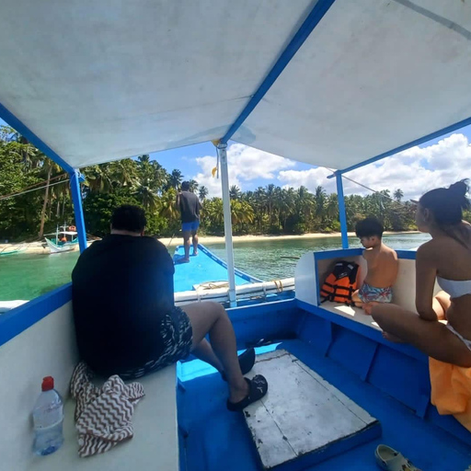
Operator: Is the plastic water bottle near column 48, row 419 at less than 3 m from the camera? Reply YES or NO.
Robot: YES
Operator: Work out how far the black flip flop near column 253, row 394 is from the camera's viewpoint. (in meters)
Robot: 1.777
